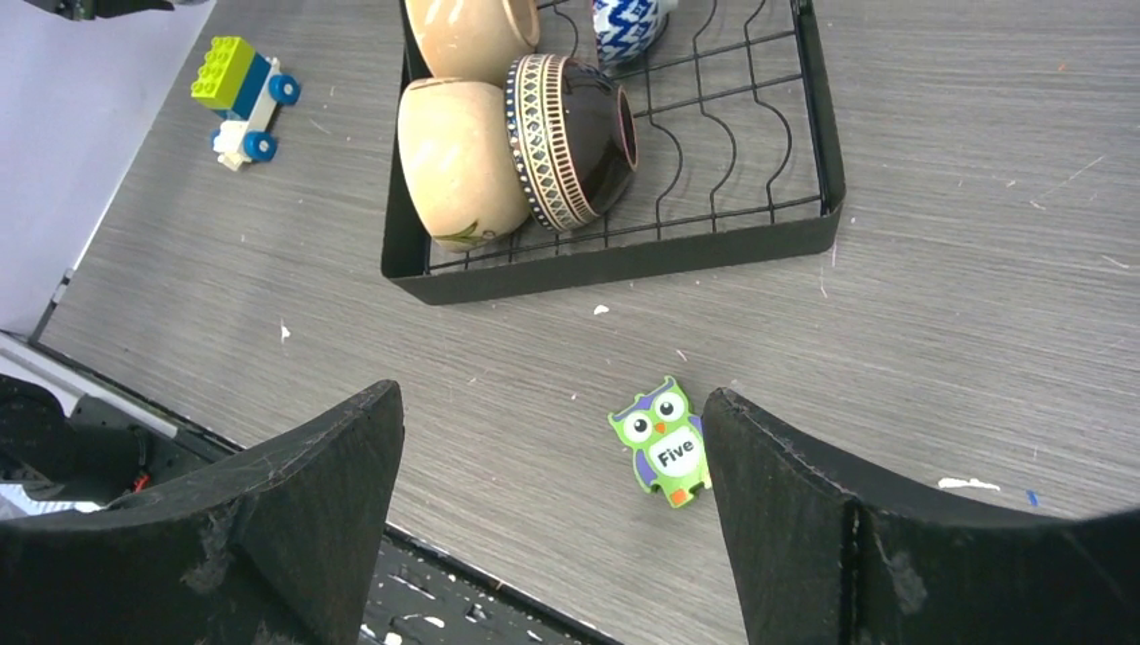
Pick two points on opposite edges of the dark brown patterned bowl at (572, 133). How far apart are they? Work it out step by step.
Real span: about 10.0 cm
Opposite edges: (557, 55), (588, 224)
Span in the image = sqrt((588 - 557)^2 + (224 - 55)^2) = 172 px
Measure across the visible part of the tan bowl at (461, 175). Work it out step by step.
Real span: about 10.4 cm
Opposite edges: (441, 78), (478, 246)
Span in the image = sqrt((478 - 441)^2 + (246 - 78)^2) = 172 px
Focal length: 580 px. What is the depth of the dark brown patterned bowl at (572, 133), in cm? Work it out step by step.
Distance = focal length * real span / span in the image = 580 * 10.0 / 172 = 33.7 cm
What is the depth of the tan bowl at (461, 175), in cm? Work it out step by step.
Distance = focal length * real span / span in the image = 580 * 10.4 / 172 = 35.1 cm
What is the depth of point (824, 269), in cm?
36.2
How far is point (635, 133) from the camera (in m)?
0.386
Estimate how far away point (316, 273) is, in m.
0.503
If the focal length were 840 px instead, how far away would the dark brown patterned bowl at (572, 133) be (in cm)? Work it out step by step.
Distance = focal length * real span / span in the image = 840 * 10.0 / 172 = 48.8 cm
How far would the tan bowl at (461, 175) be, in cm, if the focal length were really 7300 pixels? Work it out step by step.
Distance = focal length * real span / span in the image = 7300 * 10.4 / 172 = 441.4 cm
